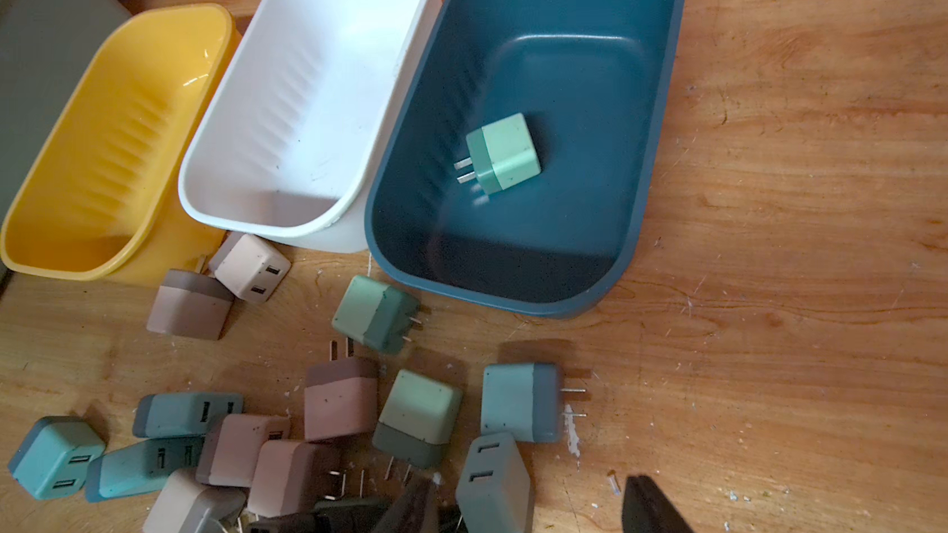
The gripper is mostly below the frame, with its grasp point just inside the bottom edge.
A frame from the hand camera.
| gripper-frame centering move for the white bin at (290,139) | left by 227 mm, then up by 40 mm |
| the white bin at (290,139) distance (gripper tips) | 386 mm |
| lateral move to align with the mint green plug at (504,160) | left by 19 mm |
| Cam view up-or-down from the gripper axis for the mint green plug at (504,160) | up |
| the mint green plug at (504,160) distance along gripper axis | 212 mm |
